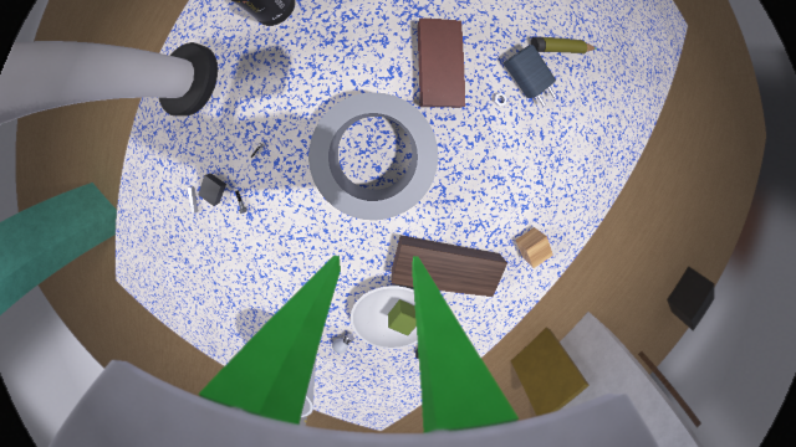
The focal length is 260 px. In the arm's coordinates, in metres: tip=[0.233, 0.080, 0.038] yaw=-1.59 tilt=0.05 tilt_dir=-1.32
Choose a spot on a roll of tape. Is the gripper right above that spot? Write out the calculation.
Roll of tape: pixel (372, 198)
Going straight down, the gripper lands at: (379, 204)
Offset right in the image ≈ -0.006 m
Offset up in the image ≈ 0.004 m
Image right, in the arm's axes = (cos(yaw), sin(yaw)) = (cos(-1.59), sin(-1.59)) = (-0.019, -1.000)
Image up, in the arm's axes = (-sin(yaw), cos(yaw)) = (1.000, -0.019)
Move = offset right × image right + offset up × image up = -0.006 × (-0.019, -1.000) + 0.004 × (1.000, -0.019) = (0.004, 0.006) m
Goal = tip + move = (0.233, 0.080) + (0.004, 0.006) = (0.237, 0.086) m
Length of the move = √(0.004² + 0.006²) = 0.007 m
Lined up (within 0.02 m)? 0.007 < 0.02, so yes
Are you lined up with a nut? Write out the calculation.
Nut: pixel (503, 97)
Going straight down, the gripper lands at: (379, 204)
Offset right in the image ≈ 0.128 m
Offset up in the image ≈ 0.108 m
Image right, in the arm's axes = (cos(yaw), sin(yaw)) = (cos(-1.59), sin(-1.59)) = (-0.019, -1.000)
Image up, in the arm's axes = (-sin(yaw), cos(yaw)) = (1.000, -0.019)
Move = offset right × image right + offset up × image up = 0.128 × (-0.019, -1.000) + 0.108 × (1.000, -0.019) = (0.106, -0.130) m
Goal = tip + move = (0.233, 0.080) + (0.106, -0.130) = (0.339, -0.050) m
Length of the move = √(0.106² + (-0.130)²) = 0.168 m
Lined up (within 0.02 m)? 0.168 ≥ 0.02, so no
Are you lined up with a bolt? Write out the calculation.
Bolt: pixel (240, 203)
Going straight down, the gripper lands at: (379, 204)
Offset right in the image ≈ -0.161 m
Offset up in the image ≈ -0.007 m
Image right, in the arm's axes = (cos(yaw), sin(yaw)) = (cos(-1.59), sin(-1.59)) = (-0.019, -1.000)
Image up, in the arm's axes = (-sin(yaw), cos(yaw)) = (1.000, -0.019)
Move = offset right × image right + offset up × image up = -0.161 × (-0.019, -1.000) + (-0.007) × (1.000, -0.019) = (-0.004, 0.161) m
Goal = tip + move = (0.233, 0.080) + (-0.004, 0.161) = (0.229, 0.241) m
Length of the move = √((-0.004)² + 0.161²) = 0.161 m
Lined up (within 0.02 m)? 0.161 ≥ 0.02, so no
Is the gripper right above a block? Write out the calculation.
Block: pixel (449, 266)
Going straight down, the gripper lands at: (379, 204)
Offset right in the image ≈ 0.074 m
Offset up in the image ≈ -0.075 m
Image right, in the arm's axes = (cos(yaw), sin(yaw)) = (cos(-1.59), sin(-1.59)) = (-0.019, -1.000)
Image up, in the arm's axes = (-sin(yaw), cos(yaw)) = (1.000, -0.019)
Move = offset right × image right + offset up × image up = 0.074 × (-0.019, -1.000) + (-0.075) × (1.000, -0.019) = (-0.076, -0.073) m
Goal = tip + move = (0.233, 0.080) + (-0.076, -0.073) = (0.157, 0.007) m
Length of the move = √((-0.076)² + (-0.073)²) = 0.105 m
Lined up (within 0.02 m)? 0.105 ≥ 0.02, so no
